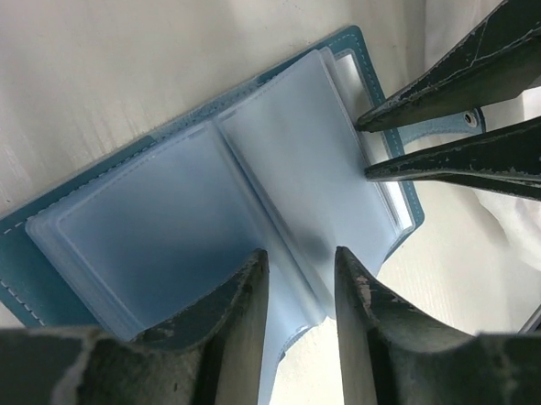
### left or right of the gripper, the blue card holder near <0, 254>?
left

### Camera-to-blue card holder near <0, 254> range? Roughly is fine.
approx. 106 millimetres

